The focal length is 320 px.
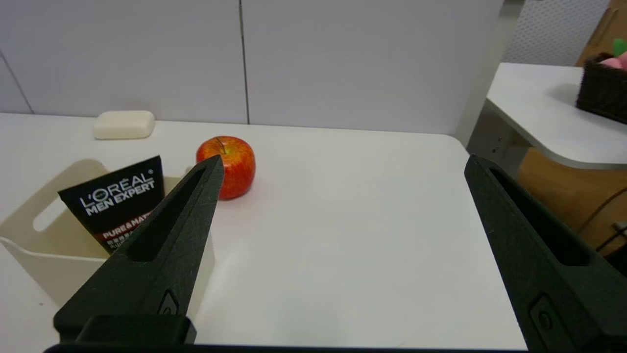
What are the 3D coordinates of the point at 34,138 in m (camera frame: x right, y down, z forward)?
(-0.455, -0.066, 0.509)

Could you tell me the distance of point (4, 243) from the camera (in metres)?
0.209

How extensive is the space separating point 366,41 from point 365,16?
3.7cm

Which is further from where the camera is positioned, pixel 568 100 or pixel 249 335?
pixel 568 100

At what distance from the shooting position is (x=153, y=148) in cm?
51.3

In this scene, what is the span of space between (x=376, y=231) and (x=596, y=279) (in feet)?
1.109

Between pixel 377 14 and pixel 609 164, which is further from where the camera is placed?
pixel 609 164

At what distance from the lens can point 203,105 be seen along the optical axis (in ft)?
1.931

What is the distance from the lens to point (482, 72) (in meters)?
0.539

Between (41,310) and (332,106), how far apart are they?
48.2 cm

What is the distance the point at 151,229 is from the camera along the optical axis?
83 millimetres

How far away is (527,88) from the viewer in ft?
2.883

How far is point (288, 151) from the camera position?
0.541m

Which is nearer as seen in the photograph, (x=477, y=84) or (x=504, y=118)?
(x=477, y=84)

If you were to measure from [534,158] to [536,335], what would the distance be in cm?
239.8

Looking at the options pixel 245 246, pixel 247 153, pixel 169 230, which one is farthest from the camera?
pixel 247 153

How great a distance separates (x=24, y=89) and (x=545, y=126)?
1041 mm

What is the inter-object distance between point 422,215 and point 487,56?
0.993 feet

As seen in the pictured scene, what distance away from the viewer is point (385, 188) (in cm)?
47.4

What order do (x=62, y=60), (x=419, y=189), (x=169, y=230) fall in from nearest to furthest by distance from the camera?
(x=169, y=230)
(x=419, y=189)
(x=62, y=60)

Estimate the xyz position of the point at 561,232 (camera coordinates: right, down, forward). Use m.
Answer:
(0.062, 0.014, 0.080)

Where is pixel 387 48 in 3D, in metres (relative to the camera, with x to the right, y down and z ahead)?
(0.117, -0.211, 0.516)

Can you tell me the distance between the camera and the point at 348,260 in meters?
0.363
